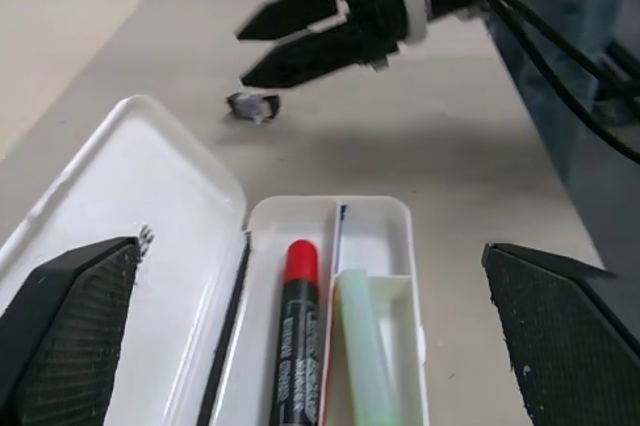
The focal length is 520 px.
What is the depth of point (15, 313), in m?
0.067
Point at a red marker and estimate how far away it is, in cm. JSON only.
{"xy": [295, 406], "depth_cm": 19.3}
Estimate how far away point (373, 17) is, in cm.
27.9
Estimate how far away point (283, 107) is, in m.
0.406
